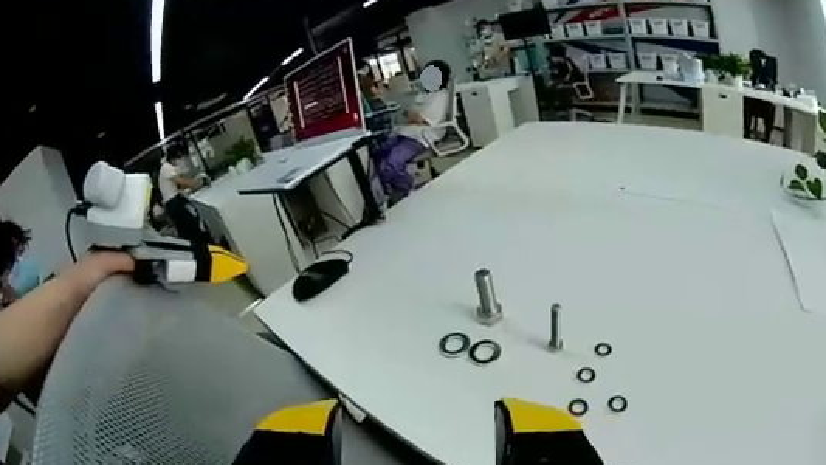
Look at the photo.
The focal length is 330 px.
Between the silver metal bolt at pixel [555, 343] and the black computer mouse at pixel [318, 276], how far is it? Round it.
40 centimetres
